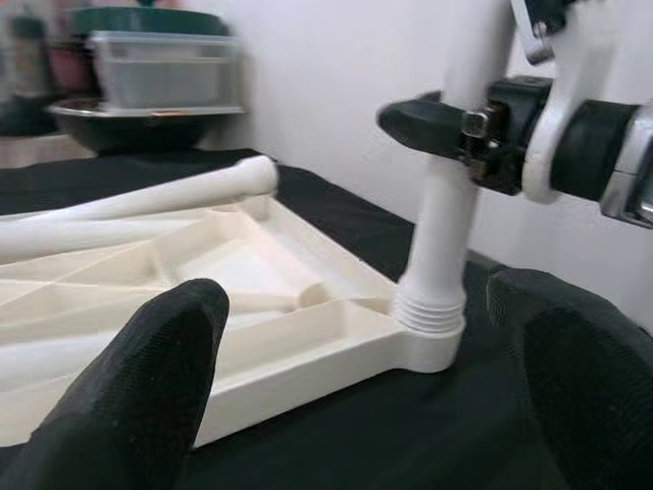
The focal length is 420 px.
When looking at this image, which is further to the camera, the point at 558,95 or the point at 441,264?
the point at 441,264

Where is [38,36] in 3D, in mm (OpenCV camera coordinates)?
(-685, -489, 983)

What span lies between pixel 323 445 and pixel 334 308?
108 millimetres

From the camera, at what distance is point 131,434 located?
0.060 metres

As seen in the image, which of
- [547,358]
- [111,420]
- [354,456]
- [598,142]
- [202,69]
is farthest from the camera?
[202,69]

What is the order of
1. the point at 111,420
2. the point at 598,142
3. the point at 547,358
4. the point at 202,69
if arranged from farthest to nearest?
the point at 202,69, the point at 598,142, the point at 547,358, the point at 111,420

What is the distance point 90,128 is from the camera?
2.972ft

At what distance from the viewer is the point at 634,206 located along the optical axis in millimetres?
201

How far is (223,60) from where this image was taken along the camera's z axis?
0.910 metres

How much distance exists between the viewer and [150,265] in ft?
1.380

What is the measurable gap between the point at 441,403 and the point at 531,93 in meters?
0.221

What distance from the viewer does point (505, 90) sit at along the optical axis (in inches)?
9.42

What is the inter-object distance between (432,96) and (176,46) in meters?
0.767

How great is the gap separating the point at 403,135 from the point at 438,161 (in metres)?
0.030

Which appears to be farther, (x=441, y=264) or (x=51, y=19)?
(x=51, y=19)

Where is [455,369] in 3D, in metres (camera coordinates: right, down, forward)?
(0.105, 0.105, 0.350)

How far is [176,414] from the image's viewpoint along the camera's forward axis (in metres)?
0.072

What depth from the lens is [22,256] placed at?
0.429 m

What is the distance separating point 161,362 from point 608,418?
0.072 meters

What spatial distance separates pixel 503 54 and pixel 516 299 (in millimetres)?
217

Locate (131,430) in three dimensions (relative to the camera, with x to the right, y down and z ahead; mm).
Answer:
(-29, 27, 61)

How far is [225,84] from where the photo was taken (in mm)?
921

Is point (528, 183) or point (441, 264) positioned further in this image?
point (441, 264)
